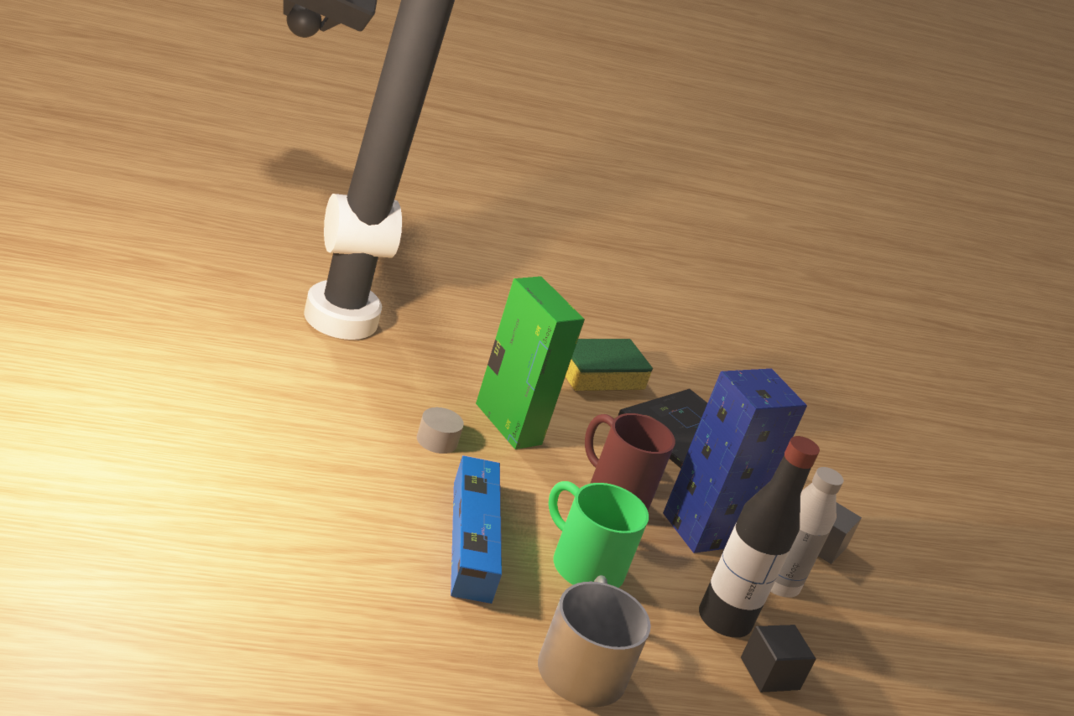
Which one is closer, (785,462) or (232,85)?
(785,462)

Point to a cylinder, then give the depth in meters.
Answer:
[440,430], 1.565 meters

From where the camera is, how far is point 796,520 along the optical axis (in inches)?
54.54

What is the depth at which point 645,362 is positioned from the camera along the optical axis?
180.6 cm

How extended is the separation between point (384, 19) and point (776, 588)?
1.597 metres

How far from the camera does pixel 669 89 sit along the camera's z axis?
9.267 feet

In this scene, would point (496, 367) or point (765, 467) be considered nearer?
point (765, 467)

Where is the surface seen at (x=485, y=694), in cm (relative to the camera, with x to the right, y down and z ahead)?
(-4.8, 31.1, 128.7)

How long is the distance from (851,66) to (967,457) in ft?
5.385

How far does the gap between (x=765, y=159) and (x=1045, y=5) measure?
2.323 m

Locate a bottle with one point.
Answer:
(810, 531)

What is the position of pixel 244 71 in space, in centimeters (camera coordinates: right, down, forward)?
(-48.7, -47.7, 232.3)

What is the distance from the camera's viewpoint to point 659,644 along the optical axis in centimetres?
141.1

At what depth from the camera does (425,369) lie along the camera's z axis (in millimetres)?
1717

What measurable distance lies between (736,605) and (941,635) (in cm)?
28.0

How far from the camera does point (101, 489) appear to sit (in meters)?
1.379

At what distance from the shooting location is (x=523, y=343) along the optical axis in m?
1.589

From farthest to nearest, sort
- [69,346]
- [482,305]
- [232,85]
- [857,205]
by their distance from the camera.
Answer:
[857,205]
[232,85]
[482,305]
[69,346]

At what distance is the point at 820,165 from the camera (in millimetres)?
2691
